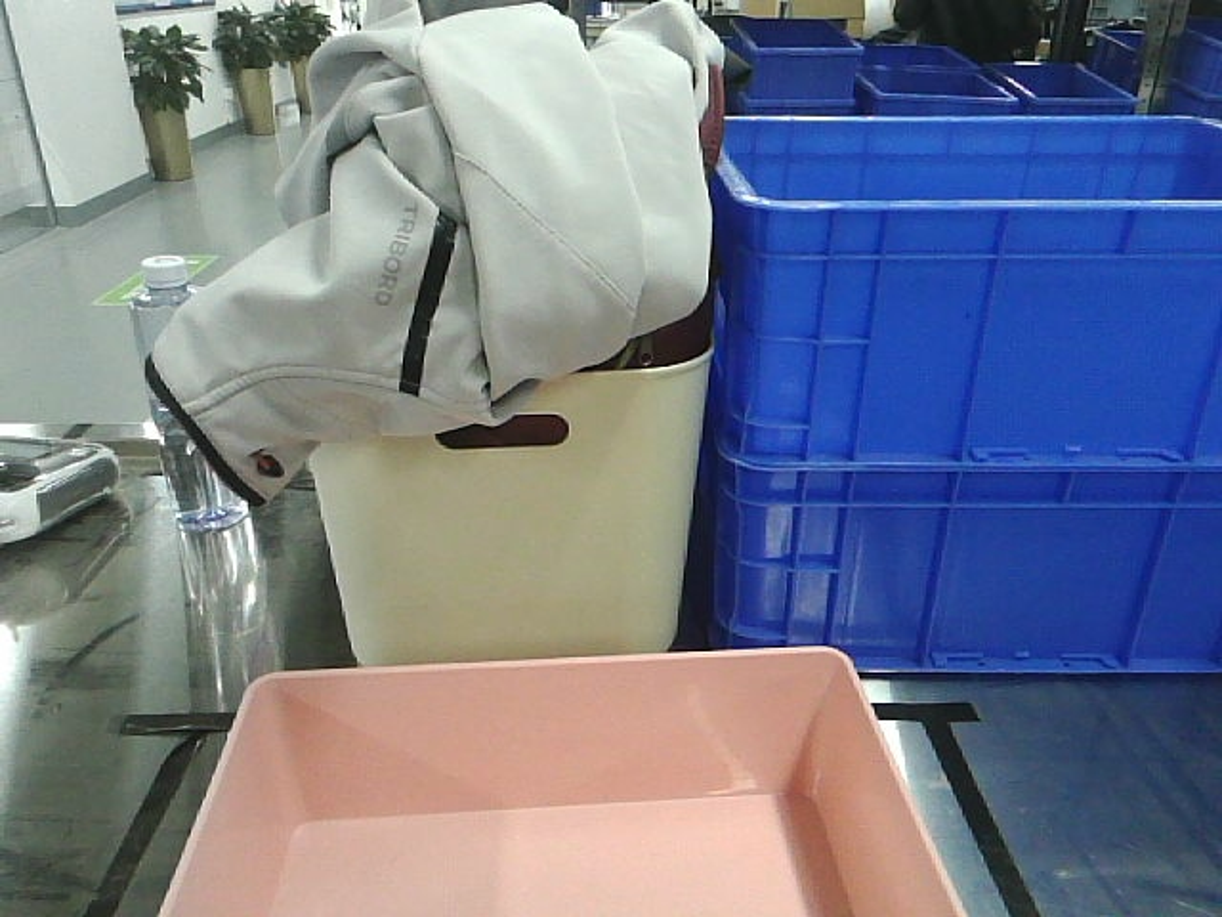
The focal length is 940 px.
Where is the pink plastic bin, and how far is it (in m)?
(776, 761), 0.544 m
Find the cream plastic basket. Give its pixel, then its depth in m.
(585, 543), 0.586 m
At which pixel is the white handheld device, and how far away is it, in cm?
(41, 484), 78.8 cm
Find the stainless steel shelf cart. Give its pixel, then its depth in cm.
(119, 631), 70.1 cm
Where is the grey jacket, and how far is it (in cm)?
(482, 205), 41.1 cm
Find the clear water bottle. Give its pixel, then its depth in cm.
(165, 289), 74.3 cm
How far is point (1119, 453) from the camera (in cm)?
57.5
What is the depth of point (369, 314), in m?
0.418
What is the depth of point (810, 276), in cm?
52.8
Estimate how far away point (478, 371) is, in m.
0.435
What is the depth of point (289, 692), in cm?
50.5
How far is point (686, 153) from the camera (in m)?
0.493
